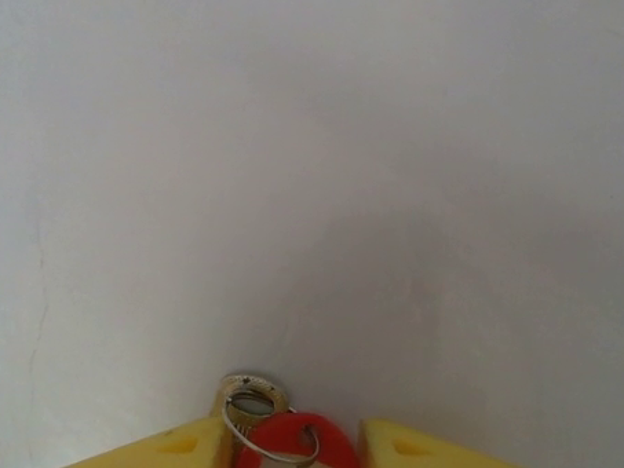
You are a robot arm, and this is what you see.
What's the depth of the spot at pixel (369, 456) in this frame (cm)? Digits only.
8.3
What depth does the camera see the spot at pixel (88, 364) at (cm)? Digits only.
9.9
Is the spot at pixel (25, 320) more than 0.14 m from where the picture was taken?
No
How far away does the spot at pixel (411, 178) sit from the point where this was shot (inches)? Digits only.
3.8
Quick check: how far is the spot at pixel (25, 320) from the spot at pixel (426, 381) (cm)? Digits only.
7.6
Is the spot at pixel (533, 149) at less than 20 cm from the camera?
Yes
